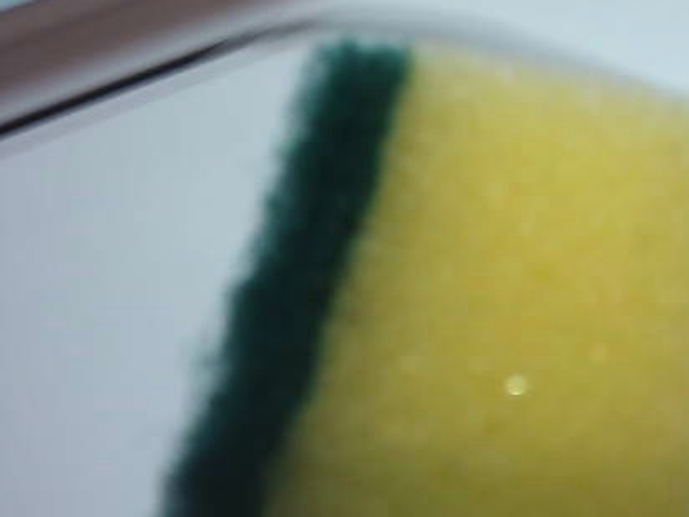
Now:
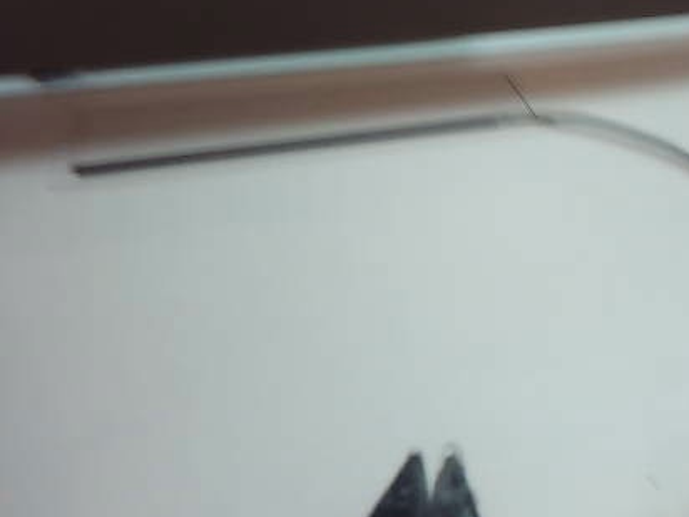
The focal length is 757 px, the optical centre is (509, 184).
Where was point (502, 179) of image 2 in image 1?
[188, 160]
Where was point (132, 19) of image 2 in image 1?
out of view
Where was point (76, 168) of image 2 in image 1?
out of view
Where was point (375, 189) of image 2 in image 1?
out of view
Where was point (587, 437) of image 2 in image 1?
out of view
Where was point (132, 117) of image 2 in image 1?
out of view
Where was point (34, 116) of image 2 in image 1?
out of view
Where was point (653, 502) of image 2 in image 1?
out of view
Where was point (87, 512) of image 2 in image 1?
out of view
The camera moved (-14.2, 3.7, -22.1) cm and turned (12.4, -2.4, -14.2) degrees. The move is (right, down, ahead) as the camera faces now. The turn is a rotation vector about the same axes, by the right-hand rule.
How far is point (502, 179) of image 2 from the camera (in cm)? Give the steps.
Match in image 1: (188, 160)
Lens distortion: small
Corrected for the turn = (188, 160) rotated by (-12.4, 2.4, 14.2) degrees = (218, 249)
Shift in x = 218 - 502 = -284 px
Pixels from centre = 218 - 509 = -291 px
Depth = (focal length * move right - pixels from centre * move ahead) / shift = (757 * (-14.2) - (-291) * (-22.1)) / (-284) = (-10749.4 - 6431.1) / (-284) = -17180.5 / (-284) = 60.5 cm
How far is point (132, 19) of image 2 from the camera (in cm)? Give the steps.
Match in image 1: out of view, so can't triangulate
Estimated depth: about 64.9 cm
